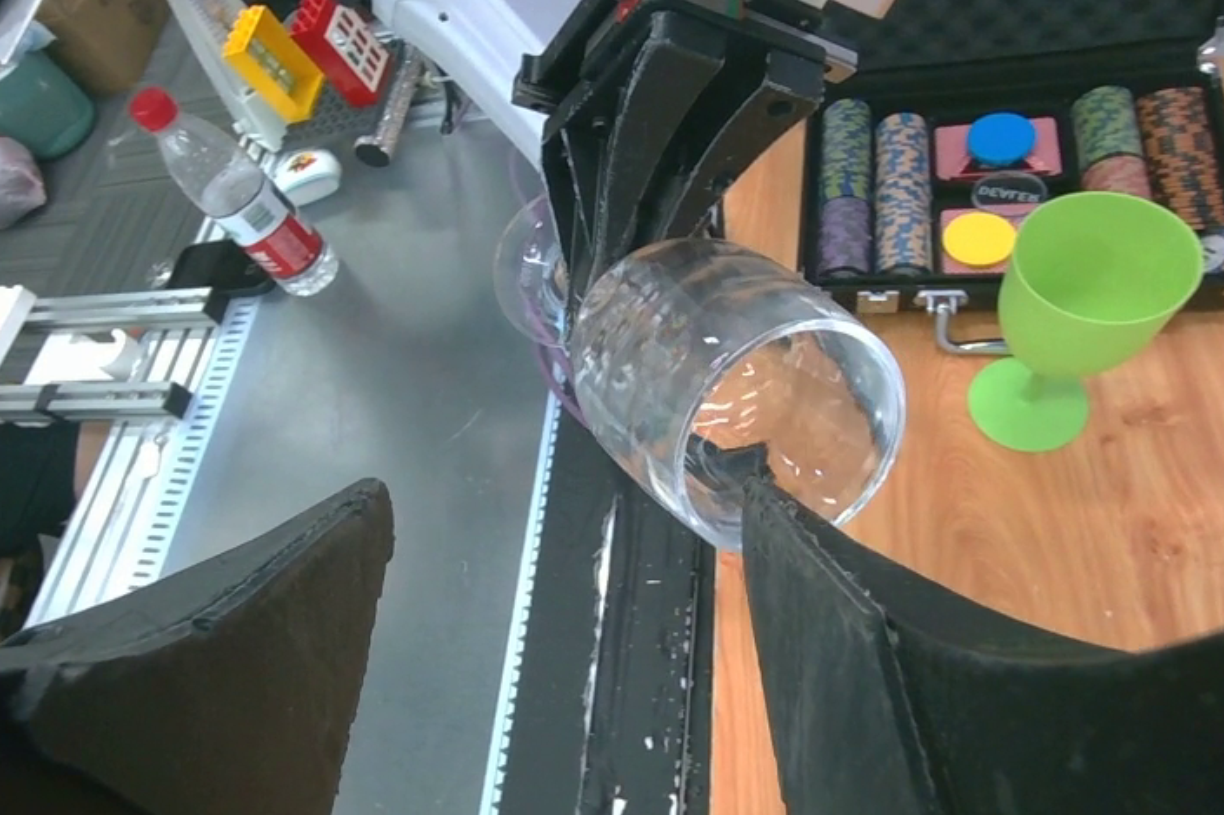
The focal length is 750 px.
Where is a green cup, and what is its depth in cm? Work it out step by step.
Location: (1101, 284)
Edge pixels: (1008, 266), (1126, 361)
Size in pixels = √((1126 - 1008)² + (361 - 266)²) = 151 px
True size ≈ 8.2 cm
Depth = focal length × true size / size in pixels = 750 × 8.2 / 151 = 40.7 cm
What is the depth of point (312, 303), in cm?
74.9
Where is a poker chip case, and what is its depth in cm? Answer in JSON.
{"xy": [1090, 65], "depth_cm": 58.3}
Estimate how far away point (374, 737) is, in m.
0.529
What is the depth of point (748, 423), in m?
0.189
